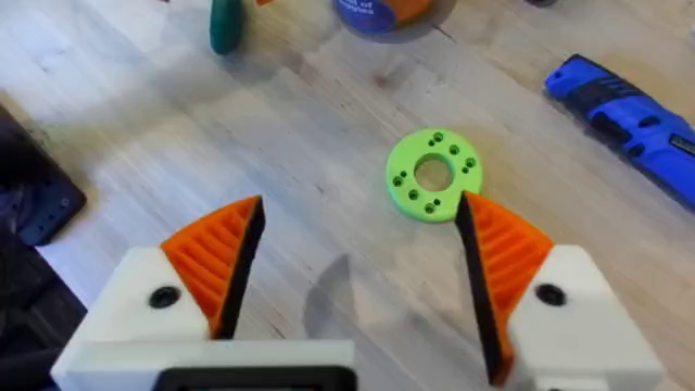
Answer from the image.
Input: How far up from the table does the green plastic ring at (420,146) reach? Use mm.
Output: 20 millimetres
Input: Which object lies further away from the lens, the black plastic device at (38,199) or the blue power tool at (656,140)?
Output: the black plastic device
